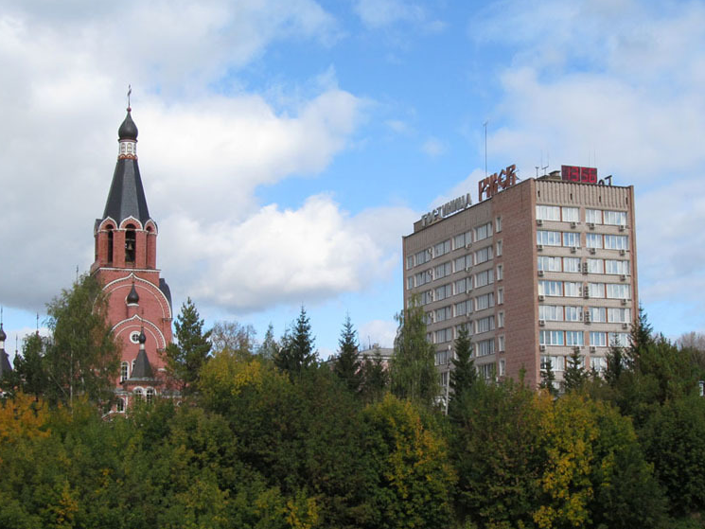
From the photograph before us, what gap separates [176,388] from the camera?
247ft

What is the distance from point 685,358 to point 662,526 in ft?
43.2

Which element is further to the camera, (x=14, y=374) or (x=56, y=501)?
(x=14, y=374)

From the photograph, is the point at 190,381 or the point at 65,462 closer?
the point at 65,462

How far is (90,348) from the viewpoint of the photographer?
69944 mm

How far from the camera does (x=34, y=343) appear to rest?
7196cm

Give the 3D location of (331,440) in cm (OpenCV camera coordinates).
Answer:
(-114, 964, 4743)

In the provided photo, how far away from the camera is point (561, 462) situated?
155 feet

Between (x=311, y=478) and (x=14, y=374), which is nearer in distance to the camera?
(x=311, y=478)

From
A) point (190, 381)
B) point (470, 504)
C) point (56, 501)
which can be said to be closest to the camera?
point (56, 501)

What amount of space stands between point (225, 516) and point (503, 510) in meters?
15.3

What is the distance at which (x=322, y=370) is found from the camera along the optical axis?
53050 millimetres

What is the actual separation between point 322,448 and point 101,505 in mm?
11731

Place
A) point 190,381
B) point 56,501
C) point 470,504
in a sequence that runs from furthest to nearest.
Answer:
1. point 190,381
2. point 470,504
3. point 56,501

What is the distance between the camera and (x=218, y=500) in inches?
1707

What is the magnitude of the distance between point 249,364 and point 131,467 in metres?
14.5

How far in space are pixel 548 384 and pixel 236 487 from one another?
29.5 m

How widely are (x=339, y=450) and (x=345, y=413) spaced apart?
3.14 metres

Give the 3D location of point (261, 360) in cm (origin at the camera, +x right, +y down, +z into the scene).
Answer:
(-698, 736, 6682)

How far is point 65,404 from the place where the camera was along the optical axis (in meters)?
68.5

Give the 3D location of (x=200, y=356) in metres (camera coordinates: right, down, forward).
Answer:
(-11.88, 7.17, 67.95)

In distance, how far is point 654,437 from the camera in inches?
2039

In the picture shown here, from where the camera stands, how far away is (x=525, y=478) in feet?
157
